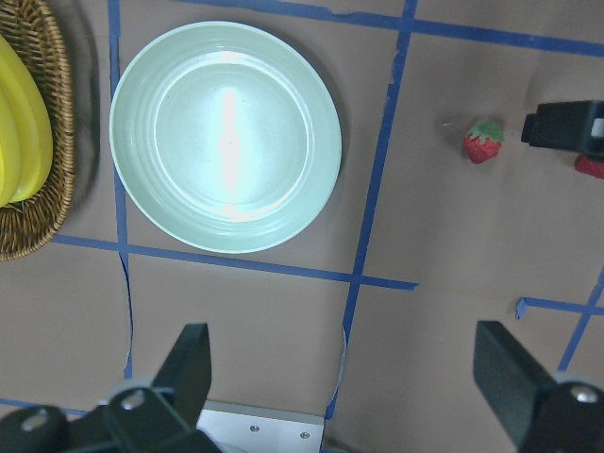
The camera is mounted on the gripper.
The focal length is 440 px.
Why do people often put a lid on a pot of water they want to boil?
The lid keeps heat in, so the water boils sooner.
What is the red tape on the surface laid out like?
The tape is blue, in crossing lines.
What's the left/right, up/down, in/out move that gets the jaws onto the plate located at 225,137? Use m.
Left 0.091 m, up 0.067 m, forward 0.243 m.
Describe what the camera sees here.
The camera looks down at a grey surface marked with lines of blue tape, with a pale round dish and a brown woven basket holding something yellow on the left. On the right is a strawberry beside a black object, with another red item partly hidden by it. Dark gripper parts show at the bottom edge.
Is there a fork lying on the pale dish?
No, the dish is empty.
